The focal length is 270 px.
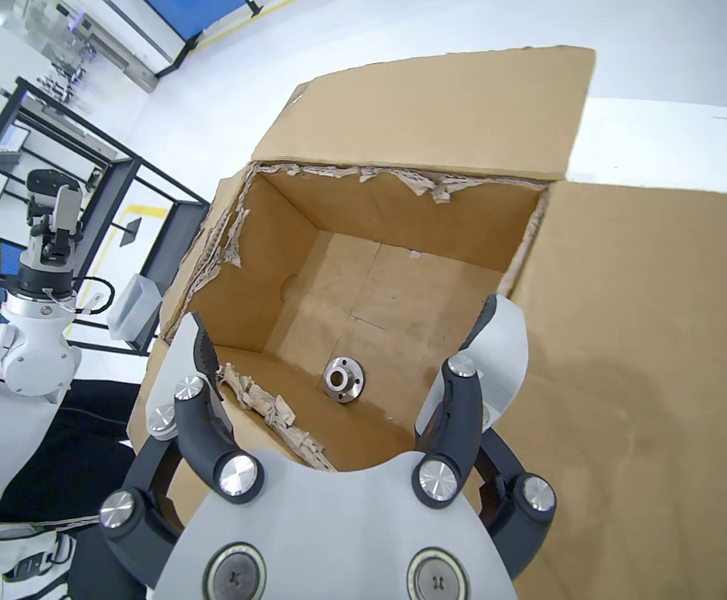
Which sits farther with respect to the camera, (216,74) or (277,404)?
(216,74)

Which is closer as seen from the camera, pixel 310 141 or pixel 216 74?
pixel 310 141

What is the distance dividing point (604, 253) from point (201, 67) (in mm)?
4061

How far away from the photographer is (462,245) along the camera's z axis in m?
0.280

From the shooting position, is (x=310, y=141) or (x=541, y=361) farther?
(x=310, y=141)

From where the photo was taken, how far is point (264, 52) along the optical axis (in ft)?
7.526

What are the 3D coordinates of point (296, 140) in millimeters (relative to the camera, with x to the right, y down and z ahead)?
(-47, -164, 286)

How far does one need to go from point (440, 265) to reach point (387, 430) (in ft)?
0.659

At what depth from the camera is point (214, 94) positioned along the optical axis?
2.499 metres

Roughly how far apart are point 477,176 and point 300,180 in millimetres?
186

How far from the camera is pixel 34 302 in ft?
1.091

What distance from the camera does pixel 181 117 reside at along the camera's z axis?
8.845 ft

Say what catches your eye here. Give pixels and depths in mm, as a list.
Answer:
- small round metal flange [343,380]: 332 mm
- box [397,227]: 307 mm

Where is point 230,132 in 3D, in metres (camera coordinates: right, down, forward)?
(-0.871, -1.287, 2.134)

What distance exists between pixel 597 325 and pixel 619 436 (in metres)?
0.053

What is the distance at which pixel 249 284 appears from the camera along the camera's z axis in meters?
0.373

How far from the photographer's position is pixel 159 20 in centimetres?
297.1

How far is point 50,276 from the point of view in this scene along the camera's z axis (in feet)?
1.111
